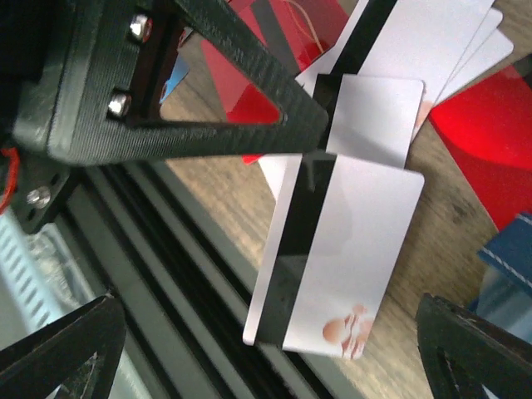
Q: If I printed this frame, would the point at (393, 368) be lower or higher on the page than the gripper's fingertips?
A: Lower
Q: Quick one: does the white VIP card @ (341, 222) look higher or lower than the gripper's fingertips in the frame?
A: Higher
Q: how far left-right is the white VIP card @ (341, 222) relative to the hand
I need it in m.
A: 0.028 m to the right
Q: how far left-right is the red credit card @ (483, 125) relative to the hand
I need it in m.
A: 0.087 m to the right
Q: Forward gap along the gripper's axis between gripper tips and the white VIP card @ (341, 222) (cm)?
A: 4.2 cm
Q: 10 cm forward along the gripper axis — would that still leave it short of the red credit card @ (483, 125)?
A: No
